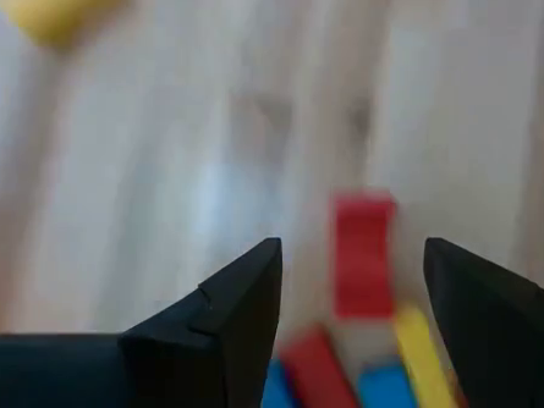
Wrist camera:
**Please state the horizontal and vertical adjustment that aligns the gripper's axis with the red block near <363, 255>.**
You'd move 1.4 cm right and 4.3 cm down.

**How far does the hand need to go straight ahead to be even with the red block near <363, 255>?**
Close to 8.1 cm.

